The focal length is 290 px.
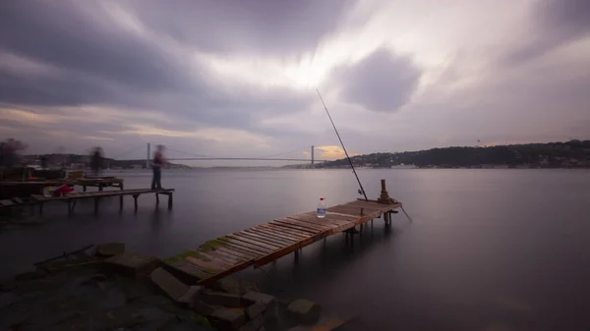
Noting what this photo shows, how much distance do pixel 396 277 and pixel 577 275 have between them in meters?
5.15

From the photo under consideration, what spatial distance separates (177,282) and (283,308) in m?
1.94

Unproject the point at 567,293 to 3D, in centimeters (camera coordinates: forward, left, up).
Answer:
(693, -655, -307)

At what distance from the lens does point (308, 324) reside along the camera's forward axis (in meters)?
4.84

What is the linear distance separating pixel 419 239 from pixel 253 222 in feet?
27.5

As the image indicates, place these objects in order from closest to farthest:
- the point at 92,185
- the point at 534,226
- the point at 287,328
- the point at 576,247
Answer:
the point at 287,328 → the point at 576,247 → the point at 534,226 → the point at 92,185

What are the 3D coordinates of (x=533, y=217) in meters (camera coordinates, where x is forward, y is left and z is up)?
(18.36, -15.16, -3.31)

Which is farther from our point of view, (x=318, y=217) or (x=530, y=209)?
(x=530, y=209)

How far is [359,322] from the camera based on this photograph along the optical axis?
5387 millimetres

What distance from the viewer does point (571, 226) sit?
15.4m

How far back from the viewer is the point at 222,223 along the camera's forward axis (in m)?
15.3

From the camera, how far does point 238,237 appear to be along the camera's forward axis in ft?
23.4

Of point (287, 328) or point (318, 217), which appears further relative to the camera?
point (318, 217)

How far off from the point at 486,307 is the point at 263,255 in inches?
191

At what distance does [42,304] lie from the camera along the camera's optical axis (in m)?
4.51

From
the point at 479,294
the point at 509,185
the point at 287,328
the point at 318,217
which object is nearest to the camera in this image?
the point at 287,328

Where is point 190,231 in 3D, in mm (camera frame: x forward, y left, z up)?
(12781, 4636, -2917)

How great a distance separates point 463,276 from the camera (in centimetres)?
804

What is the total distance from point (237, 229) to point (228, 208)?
748cm

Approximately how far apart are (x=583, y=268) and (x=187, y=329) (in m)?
11.2

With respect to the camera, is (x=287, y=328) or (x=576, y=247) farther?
(x=576, y=247)

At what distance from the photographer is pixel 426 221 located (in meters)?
17.2

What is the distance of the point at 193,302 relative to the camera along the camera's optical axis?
4.50 meters
